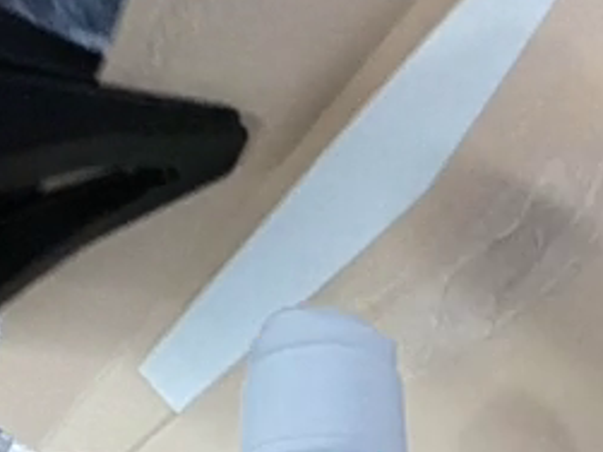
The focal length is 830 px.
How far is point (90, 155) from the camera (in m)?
0.128
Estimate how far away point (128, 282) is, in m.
0.173
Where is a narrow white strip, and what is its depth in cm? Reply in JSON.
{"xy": [390, 155], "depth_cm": 16.4}
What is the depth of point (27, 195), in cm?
14.9
